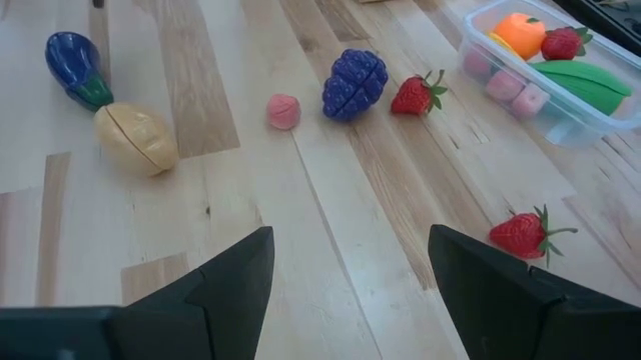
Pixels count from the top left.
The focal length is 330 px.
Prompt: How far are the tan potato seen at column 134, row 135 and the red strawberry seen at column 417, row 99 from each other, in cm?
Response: roughly 22.3 cm

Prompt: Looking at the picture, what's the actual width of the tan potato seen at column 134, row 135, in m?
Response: I'd put it at 0.042 m.

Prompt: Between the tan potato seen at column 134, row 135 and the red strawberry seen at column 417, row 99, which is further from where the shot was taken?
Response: The red strawberry is the farther one.

